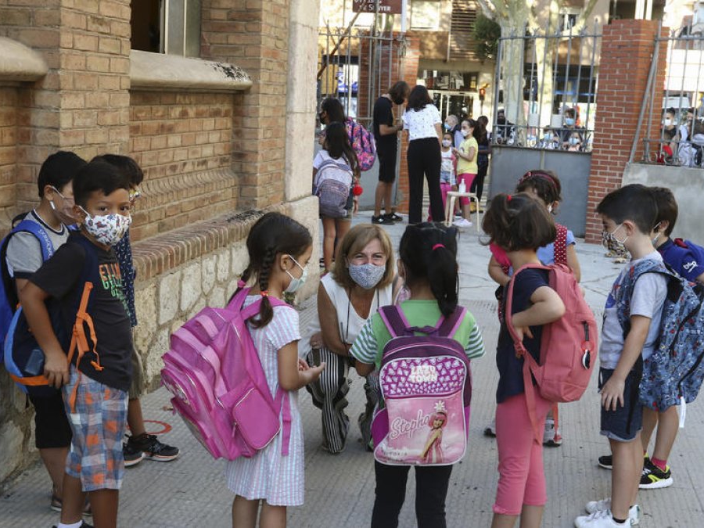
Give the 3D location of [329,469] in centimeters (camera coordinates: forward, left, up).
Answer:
(480, 11, -103)

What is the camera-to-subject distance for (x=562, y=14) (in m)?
39.4

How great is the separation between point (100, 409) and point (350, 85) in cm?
1149

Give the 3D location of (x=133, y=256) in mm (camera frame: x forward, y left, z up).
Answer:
(5217, 1195, 39)

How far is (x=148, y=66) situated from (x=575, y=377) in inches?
128

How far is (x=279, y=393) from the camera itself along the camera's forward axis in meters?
3.37

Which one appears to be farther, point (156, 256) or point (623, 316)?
point (156, 256)

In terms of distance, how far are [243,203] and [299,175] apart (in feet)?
3.21

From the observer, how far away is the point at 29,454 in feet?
14.5

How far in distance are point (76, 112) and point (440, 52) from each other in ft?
134

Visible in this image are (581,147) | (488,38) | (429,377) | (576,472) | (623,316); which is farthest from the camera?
(488,38)

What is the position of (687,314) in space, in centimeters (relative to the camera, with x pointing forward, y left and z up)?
(415, -143, -21)

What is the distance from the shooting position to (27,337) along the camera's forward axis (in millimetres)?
3546

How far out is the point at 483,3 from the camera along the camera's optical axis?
28237 mm

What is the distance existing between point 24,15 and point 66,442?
1977mm

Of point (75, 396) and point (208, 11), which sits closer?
point (75, 396)

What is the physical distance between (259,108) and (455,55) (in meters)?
38.2

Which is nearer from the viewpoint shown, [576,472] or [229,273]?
[576,472]

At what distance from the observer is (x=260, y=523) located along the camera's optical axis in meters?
3.44

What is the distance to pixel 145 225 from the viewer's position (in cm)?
574

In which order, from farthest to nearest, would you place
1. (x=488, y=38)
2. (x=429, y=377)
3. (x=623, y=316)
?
(x=488, y=38) → (x=623, y=316) → (x=429, y=377)

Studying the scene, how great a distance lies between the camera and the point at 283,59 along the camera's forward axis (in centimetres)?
765

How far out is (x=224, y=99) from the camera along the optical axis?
7.08 metres
